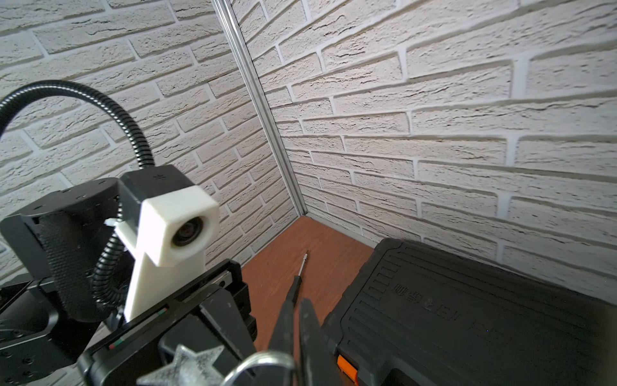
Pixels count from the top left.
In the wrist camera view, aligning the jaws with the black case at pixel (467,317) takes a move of 26.4 cm right and 22.9 cm down.
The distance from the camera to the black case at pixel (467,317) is 33.7 cm.
